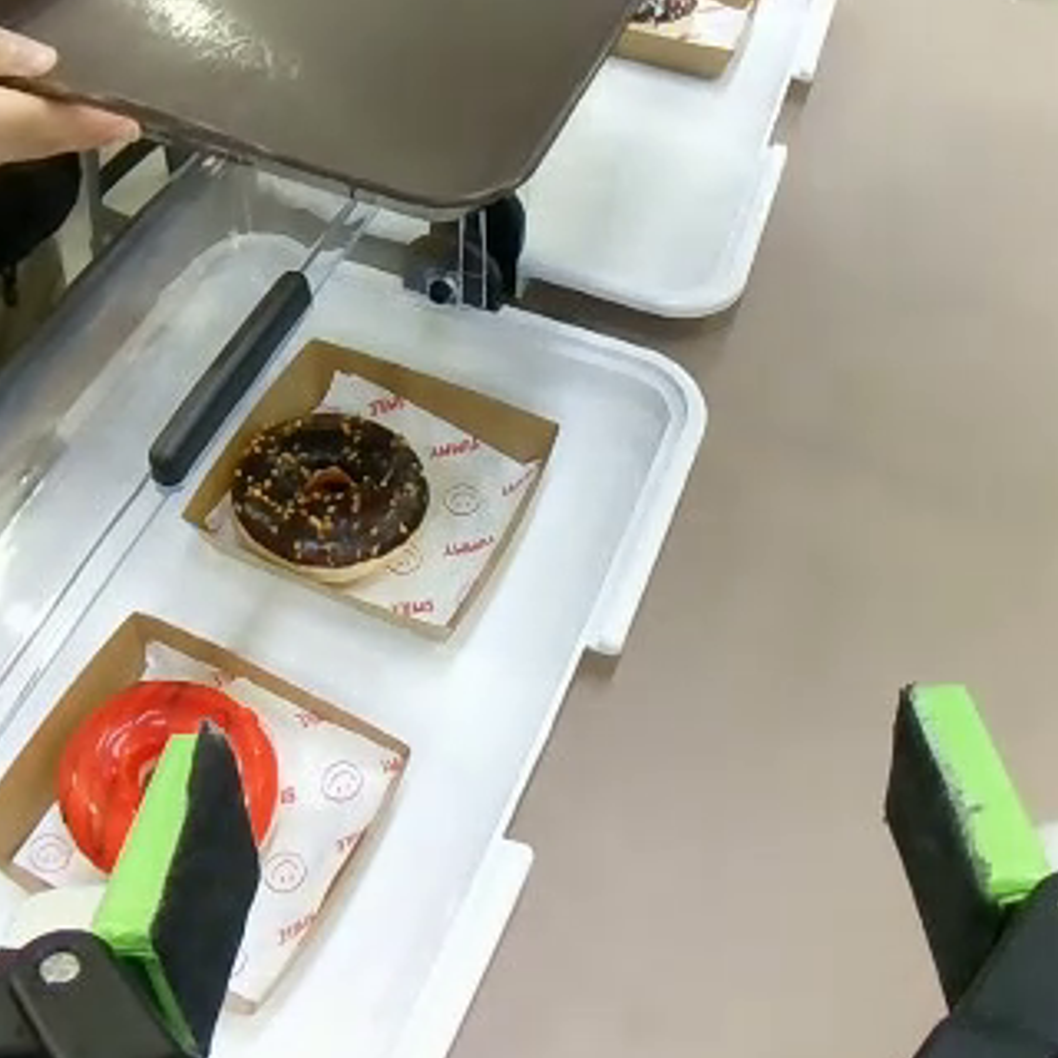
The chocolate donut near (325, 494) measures 9.1 cm across.
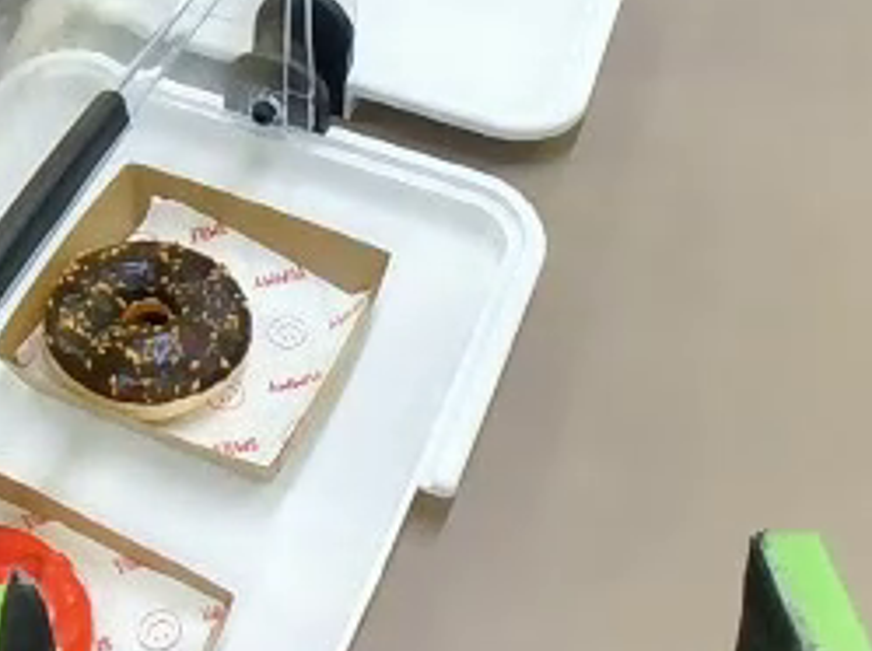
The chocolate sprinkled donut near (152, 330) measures 9.1 cm across.
